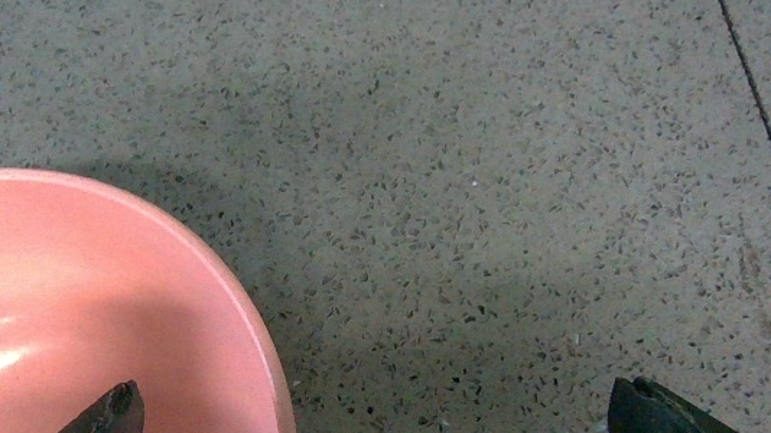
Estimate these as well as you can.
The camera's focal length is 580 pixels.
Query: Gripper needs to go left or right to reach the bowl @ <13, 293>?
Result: left
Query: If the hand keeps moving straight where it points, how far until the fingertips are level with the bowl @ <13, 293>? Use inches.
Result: roughly 2.4 inches
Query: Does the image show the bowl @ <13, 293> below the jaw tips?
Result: no
